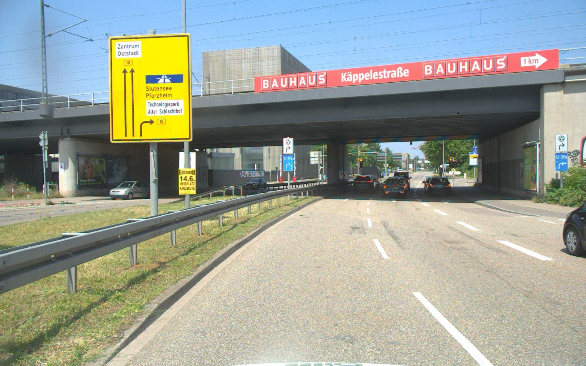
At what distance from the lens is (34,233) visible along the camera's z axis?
1171 cm

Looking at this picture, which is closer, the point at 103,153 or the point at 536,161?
the point at 536,161

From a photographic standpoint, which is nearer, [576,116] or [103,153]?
[576,116]

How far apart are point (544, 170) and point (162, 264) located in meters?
24.3

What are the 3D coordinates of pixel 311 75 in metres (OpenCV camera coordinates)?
(0.87, -6.36, 31.34)

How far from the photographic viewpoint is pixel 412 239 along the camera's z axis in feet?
43.3

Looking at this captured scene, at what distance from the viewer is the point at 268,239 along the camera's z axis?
12.5 metres

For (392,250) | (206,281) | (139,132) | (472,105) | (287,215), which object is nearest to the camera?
(206,281)

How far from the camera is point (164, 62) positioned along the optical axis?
1452cm

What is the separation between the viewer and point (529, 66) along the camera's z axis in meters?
26.7

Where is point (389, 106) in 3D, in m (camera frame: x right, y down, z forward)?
(5.89, -4.52, 31.63)

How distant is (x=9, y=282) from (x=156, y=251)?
5.37m

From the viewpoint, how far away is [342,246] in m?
11.6

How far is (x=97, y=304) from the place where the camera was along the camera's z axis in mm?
5406

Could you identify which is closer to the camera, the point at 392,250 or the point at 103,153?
the point at 392,250

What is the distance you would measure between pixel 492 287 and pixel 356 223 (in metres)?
9.76

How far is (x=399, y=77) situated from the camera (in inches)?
1153

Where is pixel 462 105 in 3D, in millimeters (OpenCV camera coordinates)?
(10015, -4315, 30021)

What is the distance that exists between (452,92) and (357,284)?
25090 millimetres

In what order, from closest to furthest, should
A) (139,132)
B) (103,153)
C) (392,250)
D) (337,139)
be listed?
(392,250) < (139,132) < (103,153) < (337,139)

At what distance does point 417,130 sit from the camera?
133 feet

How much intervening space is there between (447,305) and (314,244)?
565 cm

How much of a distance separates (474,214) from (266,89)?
15919 millimetres
